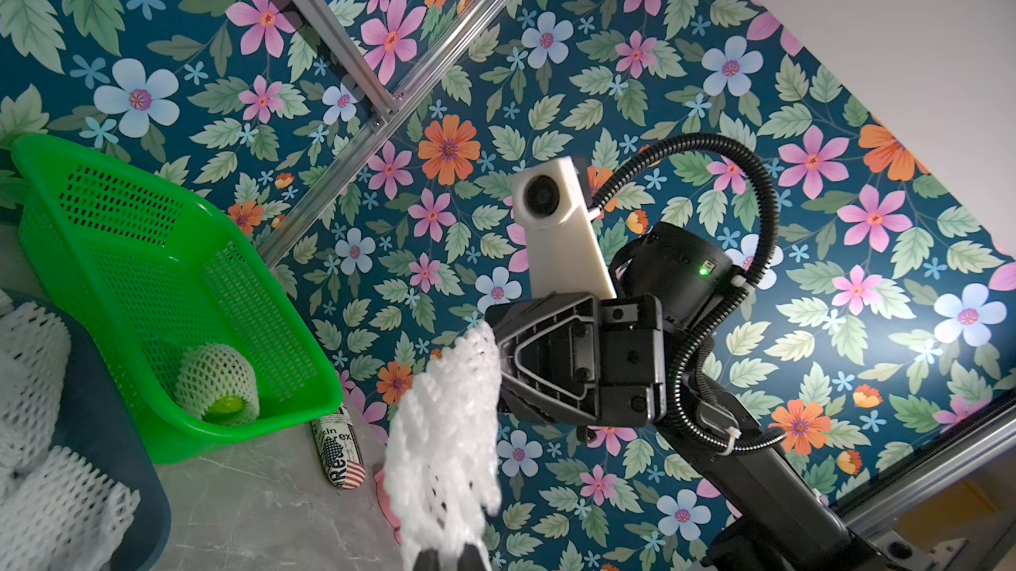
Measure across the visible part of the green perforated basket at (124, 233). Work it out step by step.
True size ≈ 36.9 cm
Edge pixels: (73, 143), (257, 436)
Apparent size = √((257 - 73)² + (436 - 143)²) = 346 px
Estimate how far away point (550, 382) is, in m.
0.205
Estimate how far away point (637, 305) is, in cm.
21.3
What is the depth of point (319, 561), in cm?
47.5
